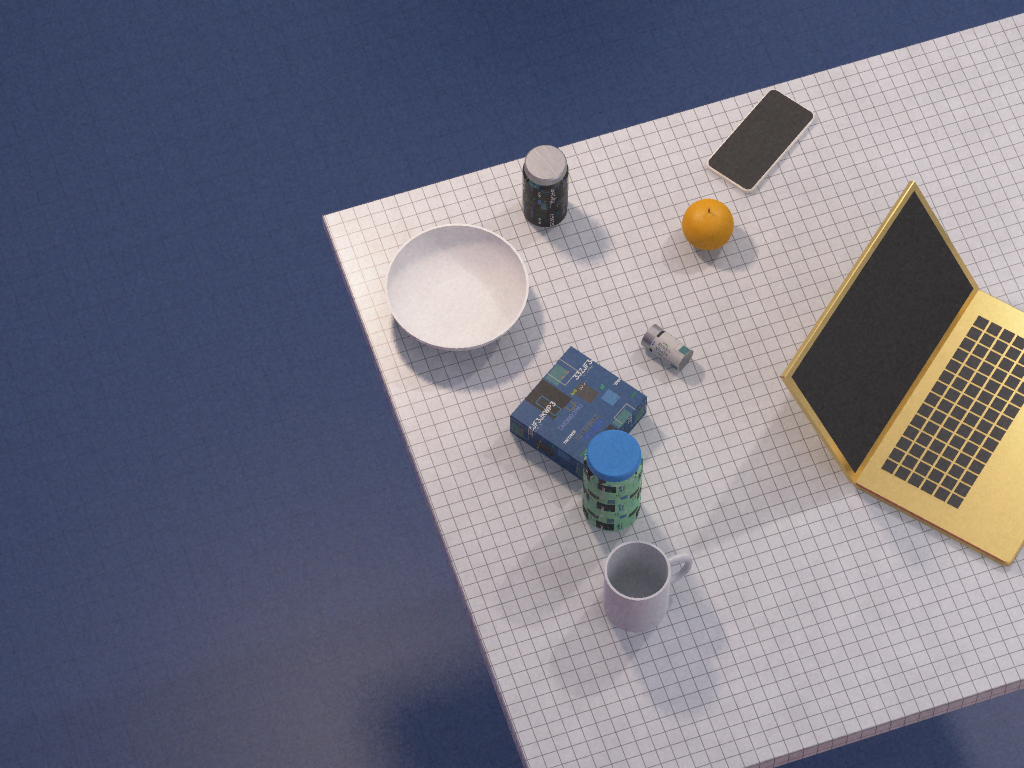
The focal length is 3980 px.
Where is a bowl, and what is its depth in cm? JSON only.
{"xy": [456, 286], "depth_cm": 521.7}
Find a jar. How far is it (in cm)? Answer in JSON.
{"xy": [612, 481], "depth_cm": 492.8}
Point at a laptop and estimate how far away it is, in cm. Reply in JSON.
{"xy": [922, 385], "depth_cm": 513.8}
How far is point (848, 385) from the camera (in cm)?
503.7
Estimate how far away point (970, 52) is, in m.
5.399
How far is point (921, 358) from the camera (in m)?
5.136
